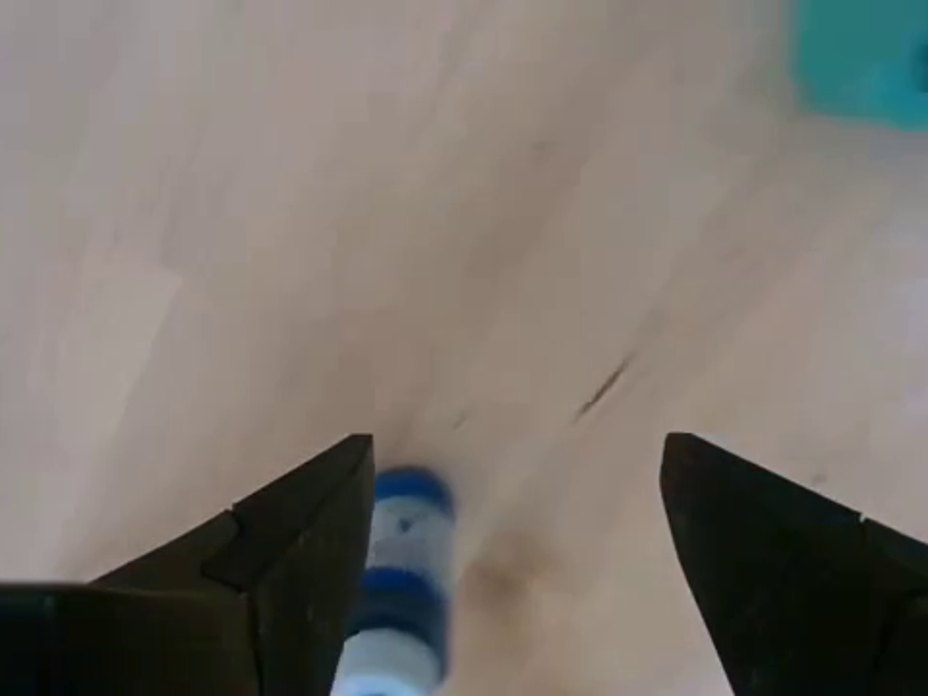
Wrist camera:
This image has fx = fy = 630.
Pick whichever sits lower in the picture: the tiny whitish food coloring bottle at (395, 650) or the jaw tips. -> In the picture, the tiny whitish food coloring bottle at (395, 650) appears lower than the jaw tips.
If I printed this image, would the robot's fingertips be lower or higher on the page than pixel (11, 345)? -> The robot's fingertips are lower in the image.
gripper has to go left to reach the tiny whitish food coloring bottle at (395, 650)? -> yep
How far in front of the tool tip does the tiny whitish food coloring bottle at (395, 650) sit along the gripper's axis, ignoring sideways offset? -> 0.021 metres ahead.
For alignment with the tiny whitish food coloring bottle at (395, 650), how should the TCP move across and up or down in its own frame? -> The gripper should go 0.022 metres left and 0.063 metres down.
